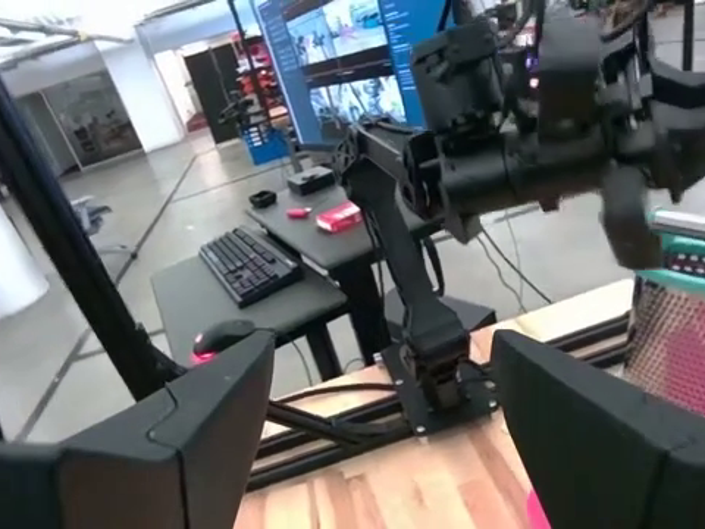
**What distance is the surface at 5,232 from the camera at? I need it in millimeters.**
3797 millimeters

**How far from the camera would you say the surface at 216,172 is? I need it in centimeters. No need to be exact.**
565 centimeters

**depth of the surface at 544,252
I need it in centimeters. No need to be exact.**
273 centimeters

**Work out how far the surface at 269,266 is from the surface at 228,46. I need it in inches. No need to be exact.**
205 inches

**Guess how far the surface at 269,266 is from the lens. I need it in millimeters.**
1099 millimeters

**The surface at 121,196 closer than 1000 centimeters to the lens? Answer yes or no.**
yes

